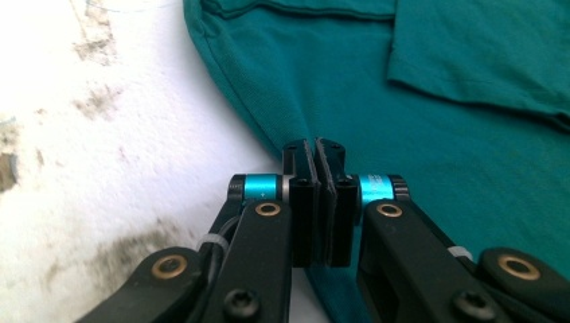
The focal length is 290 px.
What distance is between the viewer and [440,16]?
7.23 inches

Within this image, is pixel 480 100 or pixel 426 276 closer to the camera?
pixel 426 276

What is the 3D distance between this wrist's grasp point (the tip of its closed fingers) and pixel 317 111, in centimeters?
3.2

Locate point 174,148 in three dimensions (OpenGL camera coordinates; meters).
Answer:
(-0.045, 0.005, -0.120)

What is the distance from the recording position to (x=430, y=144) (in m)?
0.124

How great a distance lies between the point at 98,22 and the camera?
15.2 centimetres

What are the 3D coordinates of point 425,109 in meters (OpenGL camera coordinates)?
(0.069, 0.025, -0.140)

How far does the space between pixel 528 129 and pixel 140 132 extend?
0.182m

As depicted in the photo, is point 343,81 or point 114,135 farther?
point 343,81

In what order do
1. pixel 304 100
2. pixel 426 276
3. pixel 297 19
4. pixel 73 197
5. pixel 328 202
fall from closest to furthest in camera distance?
pixel 426 276
pixel 328 202
pixel 73 197
pixel 304 100
pixel 297 19

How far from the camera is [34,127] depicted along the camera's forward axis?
0.389ft

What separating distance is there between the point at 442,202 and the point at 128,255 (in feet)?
0.367

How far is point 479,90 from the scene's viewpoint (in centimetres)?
15.2

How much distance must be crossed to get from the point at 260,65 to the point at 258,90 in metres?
0.021

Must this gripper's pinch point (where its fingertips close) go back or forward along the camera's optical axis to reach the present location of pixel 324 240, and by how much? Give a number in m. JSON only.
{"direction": "back", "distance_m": 0.027}

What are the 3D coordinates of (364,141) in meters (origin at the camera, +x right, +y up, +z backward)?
(0.034, 0.008, -0.121)

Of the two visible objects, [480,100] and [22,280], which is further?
[480,100]

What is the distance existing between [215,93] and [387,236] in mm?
99

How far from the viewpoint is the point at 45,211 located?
4.03 inches

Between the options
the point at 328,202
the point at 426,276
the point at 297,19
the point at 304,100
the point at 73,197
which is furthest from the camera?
the point at 297,19

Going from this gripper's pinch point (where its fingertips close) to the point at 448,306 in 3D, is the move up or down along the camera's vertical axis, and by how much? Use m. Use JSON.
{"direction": "down", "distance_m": 0.017}

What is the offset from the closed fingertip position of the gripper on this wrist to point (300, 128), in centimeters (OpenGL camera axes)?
(-0.4, 1.9, -0.1)

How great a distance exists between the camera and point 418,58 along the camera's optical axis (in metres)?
0.163

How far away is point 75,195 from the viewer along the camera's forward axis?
0.106 metres

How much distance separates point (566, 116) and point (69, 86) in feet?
0.789

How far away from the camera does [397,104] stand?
0.458 ft

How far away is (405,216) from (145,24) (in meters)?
0.159
